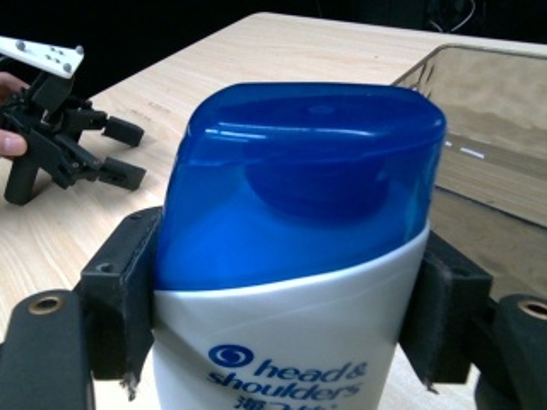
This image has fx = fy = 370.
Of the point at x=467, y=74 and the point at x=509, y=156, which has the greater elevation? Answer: The point at x=467, y=74.
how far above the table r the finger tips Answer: About 5.2 inches.
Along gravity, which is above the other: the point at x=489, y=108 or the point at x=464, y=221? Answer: The point at x=464, y=221.
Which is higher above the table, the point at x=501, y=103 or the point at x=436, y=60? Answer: The point at x=436, y=60.
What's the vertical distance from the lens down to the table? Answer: About 8.4 inches.
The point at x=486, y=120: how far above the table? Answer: About 0.8 inches.
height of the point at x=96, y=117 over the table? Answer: About 2.0 inches.
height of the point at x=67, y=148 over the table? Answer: About 2.5 inches.
